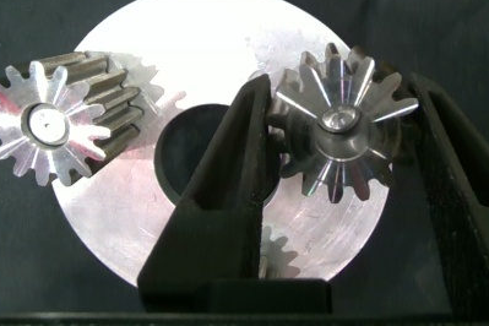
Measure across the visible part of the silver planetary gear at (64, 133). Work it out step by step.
True span ≈ 4.1 cm
Edges: (49, 57), (74, 181)
Span in pixels = √((74 − 49)² + (181 − 57)²) = 126 px
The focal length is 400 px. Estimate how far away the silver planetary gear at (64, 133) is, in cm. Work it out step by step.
Depth = focal length × true span / span in pixels = 400 × 4.1 / 126 = 13.0 cm
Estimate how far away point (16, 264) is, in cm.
17.8
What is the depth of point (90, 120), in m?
0.12
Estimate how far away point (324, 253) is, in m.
0.17
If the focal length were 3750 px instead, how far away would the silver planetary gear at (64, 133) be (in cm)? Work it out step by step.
Depth = focal length × true span / span in pixels = 3750 × 4.1 / 126 = 122.0 cm
